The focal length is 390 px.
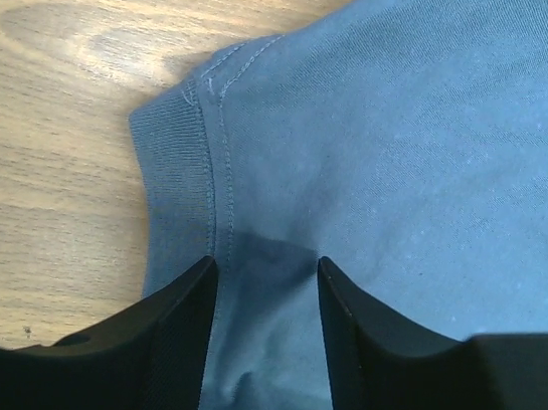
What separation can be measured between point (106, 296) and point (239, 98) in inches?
3.53

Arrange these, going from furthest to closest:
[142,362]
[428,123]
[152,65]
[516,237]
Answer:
[516,237] > [428,123] > [152,65] > [142,362]

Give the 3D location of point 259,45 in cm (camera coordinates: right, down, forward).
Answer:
(-0.5, -5.5, 13.8)

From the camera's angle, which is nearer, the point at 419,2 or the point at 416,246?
the point at 419,2

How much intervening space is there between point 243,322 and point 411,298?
0.077m

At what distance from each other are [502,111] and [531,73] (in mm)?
19

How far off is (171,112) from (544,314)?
20.4 centimetres

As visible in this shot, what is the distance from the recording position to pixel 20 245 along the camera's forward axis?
13.9 cm

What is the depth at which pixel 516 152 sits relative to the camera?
0.560 feet

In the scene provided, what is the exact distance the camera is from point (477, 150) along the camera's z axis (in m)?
0.167

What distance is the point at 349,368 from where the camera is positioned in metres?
0.082

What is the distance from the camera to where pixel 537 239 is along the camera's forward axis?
18.4cm

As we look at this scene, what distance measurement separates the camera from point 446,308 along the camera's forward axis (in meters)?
0.181

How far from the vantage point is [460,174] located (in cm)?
16.8

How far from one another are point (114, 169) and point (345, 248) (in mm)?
95

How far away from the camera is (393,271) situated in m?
0.171

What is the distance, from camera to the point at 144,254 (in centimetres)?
14.9

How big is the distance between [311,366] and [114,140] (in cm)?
12.4

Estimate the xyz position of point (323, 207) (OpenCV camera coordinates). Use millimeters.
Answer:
(20, 1, 158)

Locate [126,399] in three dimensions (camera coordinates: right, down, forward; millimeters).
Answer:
(-25, 33, 65)

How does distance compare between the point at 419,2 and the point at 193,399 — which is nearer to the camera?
the point at 193,399

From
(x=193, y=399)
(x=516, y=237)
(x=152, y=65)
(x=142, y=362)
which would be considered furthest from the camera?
(x=516, y=237)

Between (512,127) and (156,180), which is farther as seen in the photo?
(512,127)
